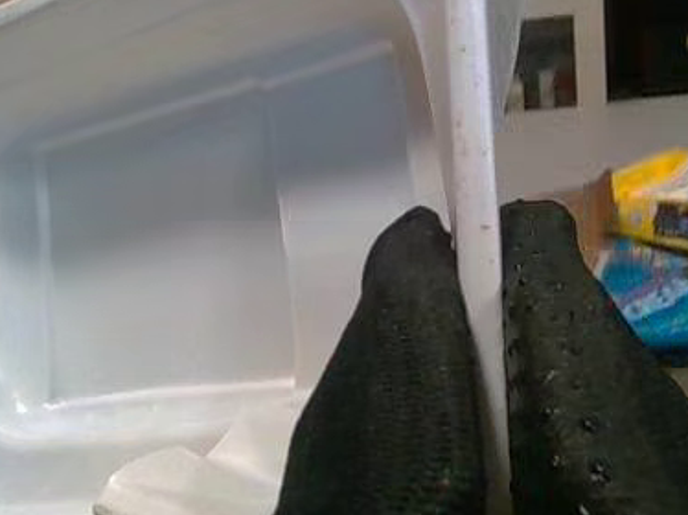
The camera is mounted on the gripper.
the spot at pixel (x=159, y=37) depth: 16.1 cm.
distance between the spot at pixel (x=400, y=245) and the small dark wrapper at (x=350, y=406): Small dark wrapper not found.
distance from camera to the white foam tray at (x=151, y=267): 19.2 cm.
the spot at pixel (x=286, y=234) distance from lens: 16.5 cm.
